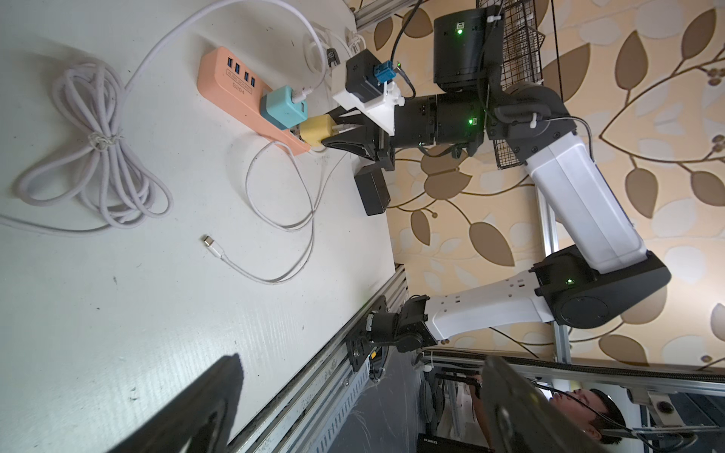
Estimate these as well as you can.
Is the teal charger within a radius of 14 centimeters around the gripper fingertips?
(A) Yes
(B) No
B
Fingertips to the orange power strip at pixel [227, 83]: how far?
(A) 30.7 centimeters
(B) 49.9 centimeters
A
